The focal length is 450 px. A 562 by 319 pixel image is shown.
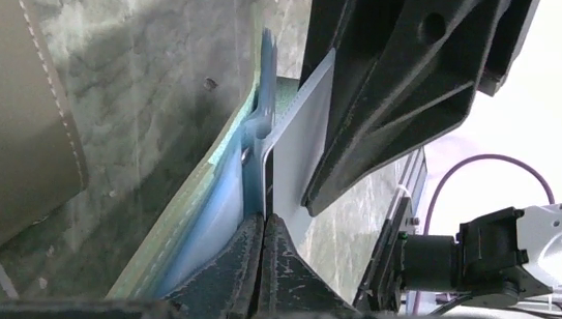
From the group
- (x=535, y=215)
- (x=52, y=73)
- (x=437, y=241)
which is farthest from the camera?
(x=437, y=241)

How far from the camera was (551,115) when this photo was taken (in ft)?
2.099

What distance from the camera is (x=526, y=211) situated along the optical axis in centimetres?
42.1

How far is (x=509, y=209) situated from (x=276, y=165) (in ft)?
1.265

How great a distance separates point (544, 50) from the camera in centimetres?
60.7

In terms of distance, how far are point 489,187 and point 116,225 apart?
0.699m

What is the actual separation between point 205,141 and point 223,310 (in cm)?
13.7

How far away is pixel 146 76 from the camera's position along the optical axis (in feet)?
0.564

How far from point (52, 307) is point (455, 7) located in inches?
5.11

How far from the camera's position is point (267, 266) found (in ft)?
0.316

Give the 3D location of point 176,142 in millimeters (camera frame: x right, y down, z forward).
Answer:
(-43, -7, 185)

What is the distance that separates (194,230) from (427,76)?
0.363 ft

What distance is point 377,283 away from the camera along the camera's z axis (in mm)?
430

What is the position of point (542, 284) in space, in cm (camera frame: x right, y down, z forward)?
(24.5, 11.7, 41.0)

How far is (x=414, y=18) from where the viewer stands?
0.139 meters

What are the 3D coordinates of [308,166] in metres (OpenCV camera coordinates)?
(0.010, 0.003, 0.166)

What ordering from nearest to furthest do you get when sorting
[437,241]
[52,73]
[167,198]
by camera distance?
[52,73] → [167,198] → [437,241]

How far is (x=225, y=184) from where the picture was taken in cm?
12.0

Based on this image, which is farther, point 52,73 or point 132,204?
point 132,204

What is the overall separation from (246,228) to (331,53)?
0.233ft

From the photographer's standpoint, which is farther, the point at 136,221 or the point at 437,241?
the point at 437,241

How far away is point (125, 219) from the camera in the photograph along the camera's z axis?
15.9 centimetres

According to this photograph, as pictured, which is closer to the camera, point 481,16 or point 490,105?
point 481,16
